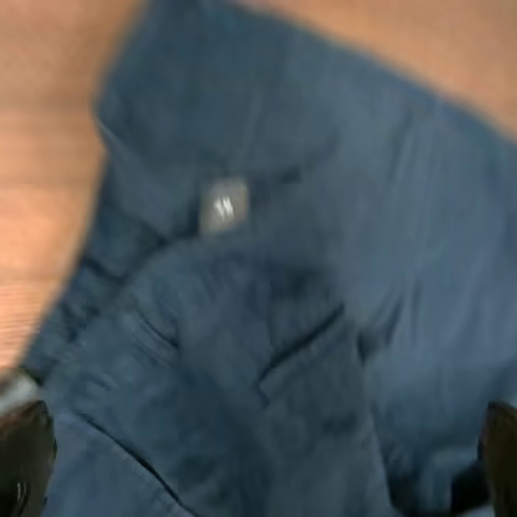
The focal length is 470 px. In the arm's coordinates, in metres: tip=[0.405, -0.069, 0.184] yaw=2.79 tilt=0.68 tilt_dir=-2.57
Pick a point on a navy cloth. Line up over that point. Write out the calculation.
Navy cloth: at (272, 361)
Spot straight below the gripper: (131, 344)
Error right in the picture ≈ 0.071 m
Error up in the picture ≈ -0.010 m
Picture right, in the arm's axes = (cos(yaw), sin(yaw)) = (cos(2.79), sin(2.79)) = (-0.939, 0.344)
Picture up, in the arm's axes = (-sin(yaw), cos(yaw)) = (-0.344, -0.939)
Move = error right × picture right + error up × picture up = 0.071 × (-0.939, 0.344) + (-0.010) × (-0.344, -0.939) = (-0.063, 0.034) m
Target = tip + move = (0.405, -0.069) + (-0.063, 0.034) = (0.342, -0.035) m
Length of the move = √((-0.063)² + 0.034²) = 0.072 m
Lined up before moving (within 0.02 m)? 0.072 ≥ 0.02, so no
